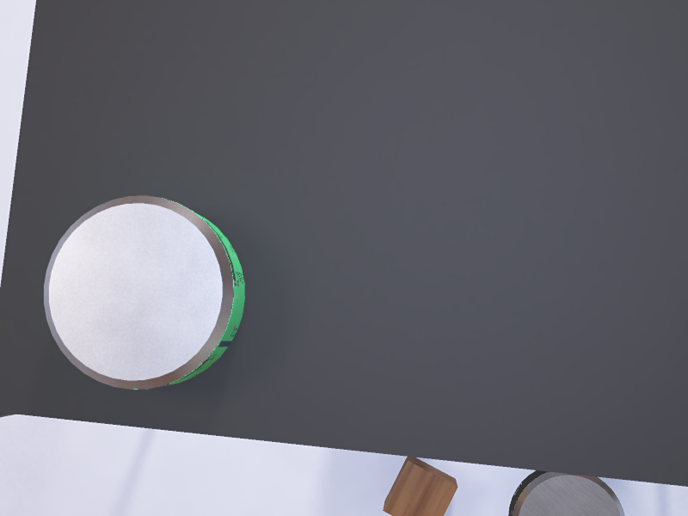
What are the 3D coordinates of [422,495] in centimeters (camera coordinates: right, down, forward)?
(5.9, 17.9, 69.0)

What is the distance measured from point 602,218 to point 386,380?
12.3 cm

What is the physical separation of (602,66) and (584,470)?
185 millimetres

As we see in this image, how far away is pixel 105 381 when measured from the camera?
398 millimetres

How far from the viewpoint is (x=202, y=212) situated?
43.4 centimetres

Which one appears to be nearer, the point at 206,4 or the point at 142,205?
the point at 142,205

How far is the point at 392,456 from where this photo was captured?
2.413 feet

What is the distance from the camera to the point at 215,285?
39.4 cm

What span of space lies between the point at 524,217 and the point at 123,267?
0.595 ft

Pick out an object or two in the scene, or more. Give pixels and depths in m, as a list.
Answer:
- block [420,490]: 0.690 m
- can [144,293]: 0.397 m

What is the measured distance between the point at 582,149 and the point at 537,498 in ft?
1.17

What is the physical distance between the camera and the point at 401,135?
1.408 feet

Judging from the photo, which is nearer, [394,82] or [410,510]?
[394,82]

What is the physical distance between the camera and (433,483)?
2.264 feet

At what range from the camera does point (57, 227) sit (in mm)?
439

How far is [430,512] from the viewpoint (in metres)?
0.69

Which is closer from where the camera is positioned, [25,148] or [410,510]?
[25,148]

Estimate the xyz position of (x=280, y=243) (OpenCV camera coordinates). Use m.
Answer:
(-0.030, -0.007, 0.429)
